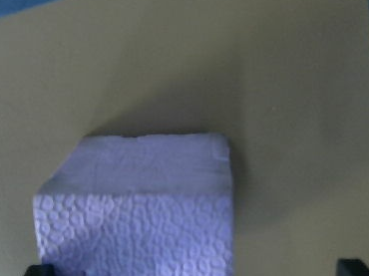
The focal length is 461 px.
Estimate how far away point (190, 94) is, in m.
0.186
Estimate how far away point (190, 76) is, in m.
0.184
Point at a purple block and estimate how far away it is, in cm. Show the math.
Location: (137, 243)
Edge pixels: (36, 238), (233, 238)
Apparent span = 233 - 36 = 197 px
Real span: about 5.9 cm
Distance from the camera = focal length * real span / apparent span = 461 * 5.9 / 197 = 13.8 cm
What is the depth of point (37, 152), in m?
0.191
